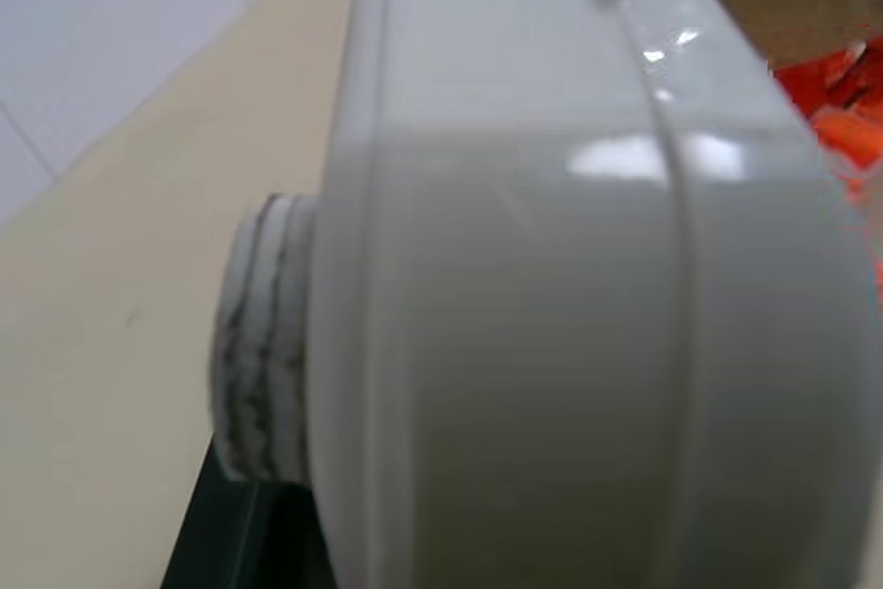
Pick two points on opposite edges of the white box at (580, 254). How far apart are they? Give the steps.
Real size ≈ 5.4 cm
Endpoints: (314, 254), (869, 254)
Size in pixels = 869 - 314 = 555 px
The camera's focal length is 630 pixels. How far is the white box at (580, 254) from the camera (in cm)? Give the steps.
Depth = focal length * real size / size in pixels = 630 * 5.4 / 555 = 6.1 cm
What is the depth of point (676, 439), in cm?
6.0
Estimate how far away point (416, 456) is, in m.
0.060
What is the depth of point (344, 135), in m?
0.063
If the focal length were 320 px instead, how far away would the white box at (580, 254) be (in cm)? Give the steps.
Depth = focal length * real size / size in pixels = 320 * 5.4 / 555 = 3.1 cm
